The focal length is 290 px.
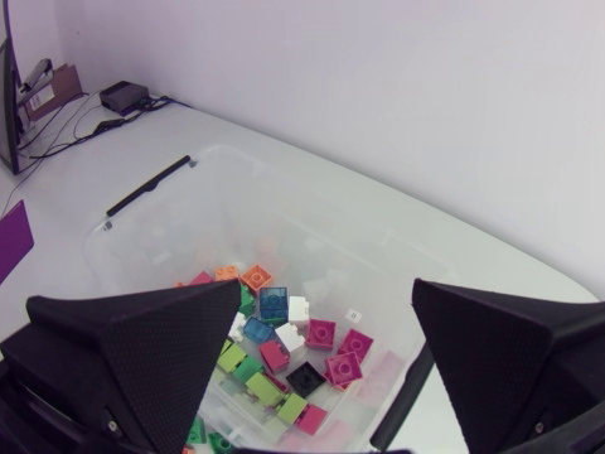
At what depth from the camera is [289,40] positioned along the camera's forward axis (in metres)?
0.45

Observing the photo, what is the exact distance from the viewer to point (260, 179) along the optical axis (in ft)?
0.92

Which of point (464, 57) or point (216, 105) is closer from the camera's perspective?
point (464, 57)

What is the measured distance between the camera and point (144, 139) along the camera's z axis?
0.64 meters

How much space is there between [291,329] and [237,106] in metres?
0.55

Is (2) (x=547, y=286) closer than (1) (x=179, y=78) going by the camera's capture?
Yes

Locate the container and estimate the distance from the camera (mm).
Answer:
(192, 227), 318 mm

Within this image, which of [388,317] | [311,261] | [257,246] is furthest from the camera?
[257,246]

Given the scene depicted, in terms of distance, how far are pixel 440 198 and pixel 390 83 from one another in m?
0.23

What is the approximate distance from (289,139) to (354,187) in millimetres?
201

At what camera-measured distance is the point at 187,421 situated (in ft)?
0.22

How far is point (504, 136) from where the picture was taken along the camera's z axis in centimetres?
34.2

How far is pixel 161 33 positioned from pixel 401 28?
0.69 meters

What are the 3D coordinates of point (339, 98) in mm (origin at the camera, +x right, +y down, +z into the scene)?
(64, -232, 480)

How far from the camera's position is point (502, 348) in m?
0.05

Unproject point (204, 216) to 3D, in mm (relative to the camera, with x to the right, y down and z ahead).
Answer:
(-116, -12, 326)

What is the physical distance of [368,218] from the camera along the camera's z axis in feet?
0.75

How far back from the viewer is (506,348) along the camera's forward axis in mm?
52
